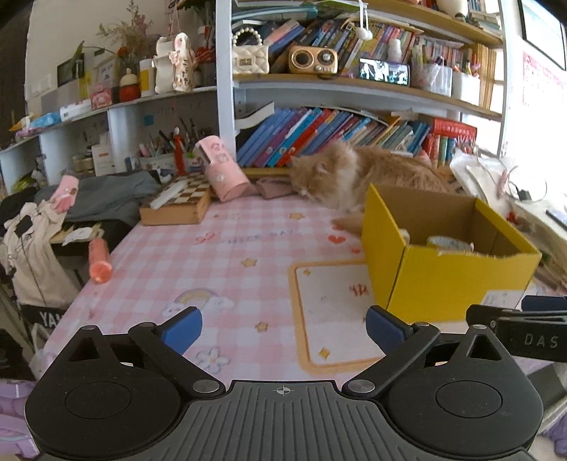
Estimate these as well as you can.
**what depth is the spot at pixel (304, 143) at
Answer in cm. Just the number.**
76.3

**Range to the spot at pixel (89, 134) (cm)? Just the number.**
86.7

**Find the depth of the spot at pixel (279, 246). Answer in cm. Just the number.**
48.1

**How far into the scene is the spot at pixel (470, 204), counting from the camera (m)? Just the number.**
0.423

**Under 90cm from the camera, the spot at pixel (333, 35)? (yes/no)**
Yes

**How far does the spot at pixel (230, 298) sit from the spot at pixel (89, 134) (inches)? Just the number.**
43.4

